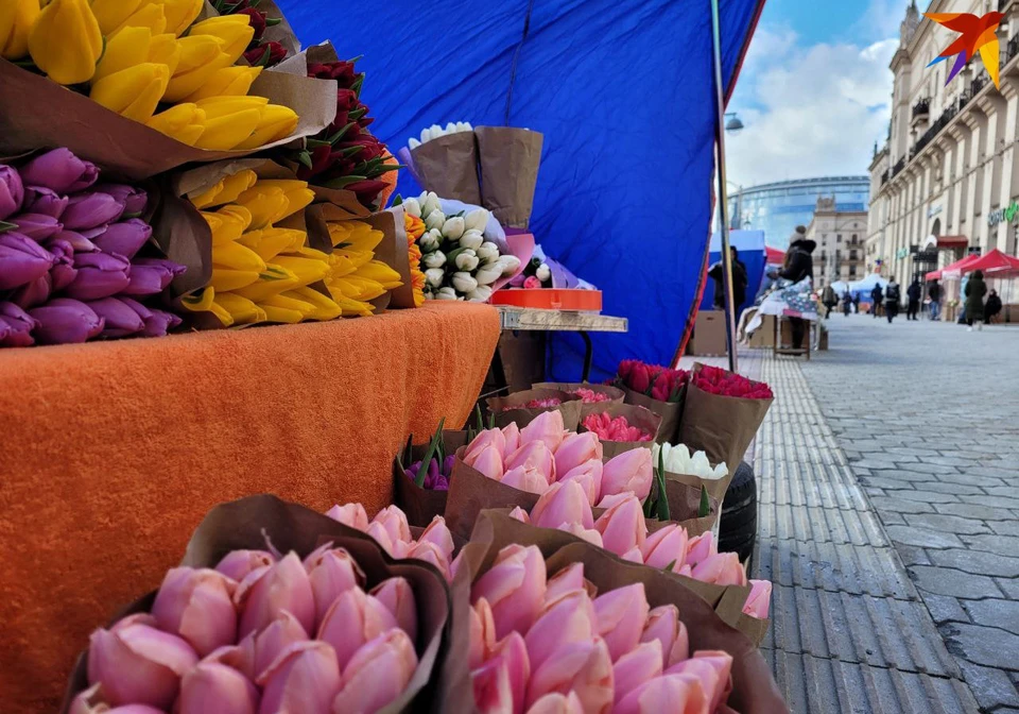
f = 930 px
- line length the brown paper wrapping at pixel (720, 424) to the black tire at pixel (739, 514): 0.7 ft
- depth reading for the black tire at pixel (739, 514): 7.0 ft
- camera range to the brown paper wrapping at pixel (720, 424): 6.8 ft
- nearer of the kraft paper cone at pixel (508, 172) and the spot at (114, 397): the spot at (114, 397)
- the red plastic tray at pixel (550, 299) → the kraft paper cone at pixel (508, 172) length: 1.6 ft
- the red plastic tray at pixel (550, 299) distance from viewpoint: 7.8 ft
- line length the spot at (621, 88) to the spot at (234, 155): 7.4 ft
- the spot at (621, 88) or the spot at (234, 155) in front: the spot at (234, 155)
